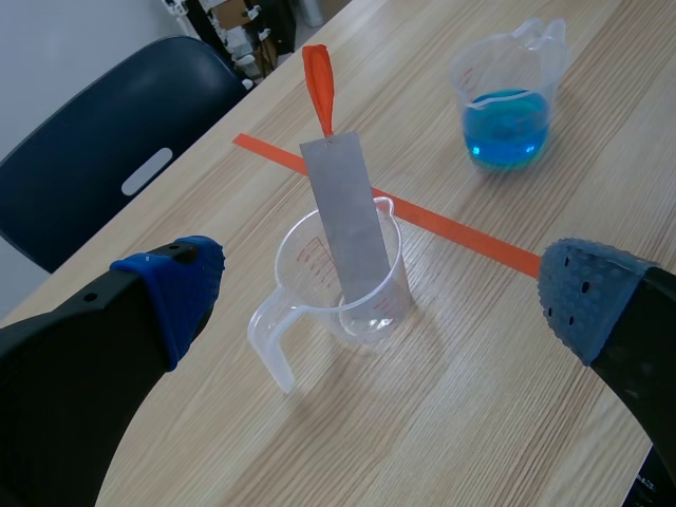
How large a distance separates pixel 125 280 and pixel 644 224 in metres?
0.371

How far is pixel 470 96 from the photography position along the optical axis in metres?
0.403

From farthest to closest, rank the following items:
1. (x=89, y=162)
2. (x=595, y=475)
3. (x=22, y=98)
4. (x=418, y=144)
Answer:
(x=22, y=98), (x=89, y=162), (x=418, y=144), (x=595, y=475)

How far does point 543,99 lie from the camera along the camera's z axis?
1.141 feet

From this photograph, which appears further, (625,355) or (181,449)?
(181,449)

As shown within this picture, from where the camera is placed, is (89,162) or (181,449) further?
(89,162)

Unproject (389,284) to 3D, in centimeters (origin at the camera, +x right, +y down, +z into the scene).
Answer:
(3.1, 1.5, 26.9)

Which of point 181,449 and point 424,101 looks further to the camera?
point 424,101

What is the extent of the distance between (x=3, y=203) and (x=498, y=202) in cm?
64.1

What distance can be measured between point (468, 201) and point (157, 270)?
0.341 metres

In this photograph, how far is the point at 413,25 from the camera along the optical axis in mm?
586

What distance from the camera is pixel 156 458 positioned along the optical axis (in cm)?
33.7

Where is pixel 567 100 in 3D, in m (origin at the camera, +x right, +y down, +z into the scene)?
(0.230, -0.163, 0.418)

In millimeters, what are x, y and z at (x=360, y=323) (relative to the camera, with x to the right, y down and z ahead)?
(13, 43, 288)

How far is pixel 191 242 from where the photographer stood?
10.7cm

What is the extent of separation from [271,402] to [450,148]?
303 mm

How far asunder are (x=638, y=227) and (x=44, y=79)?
133.2cm

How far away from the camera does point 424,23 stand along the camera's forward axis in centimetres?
58.1

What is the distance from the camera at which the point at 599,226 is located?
1.093 feet

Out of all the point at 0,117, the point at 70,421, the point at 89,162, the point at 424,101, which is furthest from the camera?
the point at 0,117

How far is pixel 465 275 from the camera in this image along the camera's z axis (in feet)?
1.133

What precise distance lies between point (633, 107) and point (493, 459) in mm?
350

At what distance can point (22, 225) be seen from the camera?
0.583m
